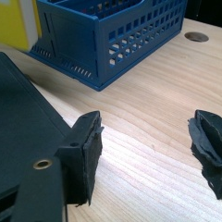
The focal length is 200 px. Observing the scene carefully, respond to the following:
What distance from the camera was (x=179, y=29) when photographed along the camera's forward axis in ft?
1.326

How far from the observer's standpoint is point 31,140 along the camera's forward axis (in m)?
0.167

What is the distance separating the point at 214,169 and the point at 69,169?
0.056 m

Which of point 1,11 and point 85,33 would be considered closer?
point 1,11

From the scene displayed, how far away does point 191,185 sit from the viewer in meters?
0.176

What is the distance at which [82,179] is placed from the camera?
75 millimetres

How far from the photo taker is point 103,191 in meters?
0.176

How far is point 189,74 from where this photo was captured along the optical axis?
30.0cm

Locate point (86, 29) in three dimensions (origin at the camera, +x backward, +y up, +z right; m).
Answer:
(-0.226, 0.091, -0.027)

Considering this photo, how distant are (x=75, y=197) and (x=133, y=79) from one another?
0.237m

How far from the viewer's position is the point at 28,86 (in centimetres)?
21.9

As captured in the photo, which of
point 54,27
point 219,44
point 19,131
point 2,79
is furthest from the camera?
point 219,44

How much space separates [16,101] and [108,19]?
5.13 inches

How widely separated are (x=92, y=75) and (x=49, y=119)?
0.104 metres

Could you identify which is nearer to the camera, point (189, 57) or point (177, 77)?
point (177, 77)

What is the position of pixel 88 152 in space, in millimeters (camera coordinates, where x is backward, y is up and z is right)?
(-77, -15, -8)

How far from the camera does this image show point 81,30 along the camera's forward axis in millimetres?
234
